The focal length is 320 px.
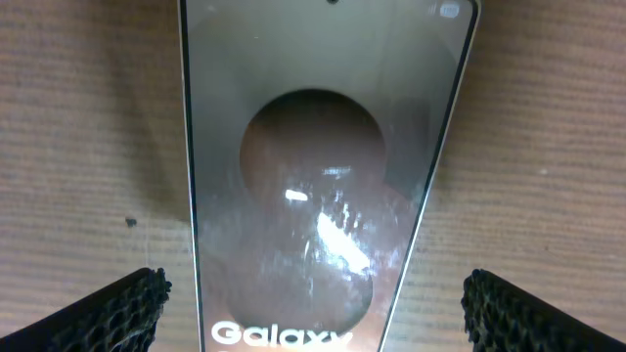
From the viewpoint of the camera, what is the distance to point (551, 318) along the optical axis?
6.7cm

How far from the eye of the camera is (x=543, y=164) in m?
0.113

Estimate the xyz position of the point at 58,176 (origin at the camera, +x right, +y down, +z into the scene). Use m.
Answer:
(-0.087, 0.000, 0.106)

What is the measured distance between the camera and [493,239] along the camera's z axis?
12.6 cm

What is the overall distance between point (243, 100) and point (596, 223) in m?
0.143

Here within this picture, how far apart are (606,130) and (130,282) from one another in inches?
6.24

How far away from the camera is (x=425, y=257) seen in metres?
0.128

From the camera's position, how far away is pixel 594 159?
0.372 feet

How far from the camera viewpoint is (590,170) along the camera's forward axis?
0.378 feet

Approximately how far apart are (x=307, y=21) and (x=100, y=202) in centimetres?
9.3

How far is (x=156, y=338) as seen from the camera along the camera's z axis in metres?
0.140

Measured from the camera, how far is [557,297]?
0.466 feet

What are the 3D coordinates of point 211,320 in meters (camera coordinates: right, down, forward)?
(-0.041, 0.057, 0.126)

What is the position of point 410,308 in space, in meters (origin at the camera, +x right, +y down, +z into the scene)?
(0.042, 0.059, 0.140)

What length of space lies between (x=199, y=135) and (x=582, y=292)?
0.573 ft

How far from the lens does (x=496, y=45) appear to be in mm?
95

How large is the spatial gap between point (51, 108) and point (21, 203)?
1.55 inches

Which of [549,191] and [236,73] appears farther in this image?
[549,191]

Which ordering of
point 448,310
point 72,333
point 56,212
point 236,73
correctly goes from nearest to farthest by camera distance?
point 72,333
point 236,73
point 56,212
point 448,310

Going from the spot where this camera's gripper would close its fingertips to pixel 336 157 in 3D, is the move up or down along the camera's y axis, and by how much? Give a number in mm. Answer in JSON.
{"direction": "up", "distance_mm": 39}

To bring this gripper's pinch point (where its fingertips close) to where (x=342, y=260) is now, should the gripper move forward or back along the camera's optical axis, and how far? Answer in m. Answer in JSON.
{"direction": "forward", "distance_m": 0.021}

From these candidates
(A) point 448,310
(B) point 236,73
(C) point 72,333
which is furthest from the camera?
(A) point 448,310

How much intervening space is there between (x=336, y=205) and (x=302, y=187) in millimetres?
13

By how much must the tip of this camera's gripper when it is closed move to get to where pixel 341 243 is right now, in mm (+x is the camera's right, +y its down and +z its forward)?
(10, -10, 18)

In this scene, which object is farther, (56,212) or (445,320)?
(445,320)

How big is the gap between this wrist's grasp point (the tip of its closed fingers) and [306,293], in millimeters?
29

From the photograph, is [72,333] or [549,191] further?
[549,191]
